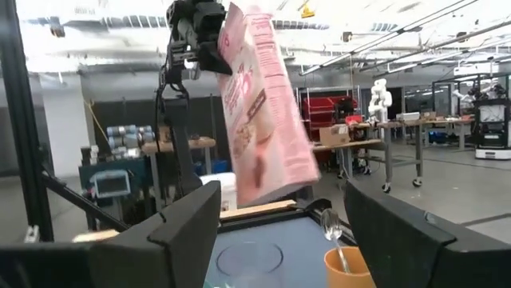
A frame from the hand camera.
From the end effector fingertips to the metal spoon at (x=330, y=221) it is 33.8cm.
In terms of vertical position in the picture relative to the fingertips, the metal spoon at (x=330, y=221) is further down.
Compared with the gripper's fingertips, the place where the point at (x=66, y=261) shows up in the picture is lower.
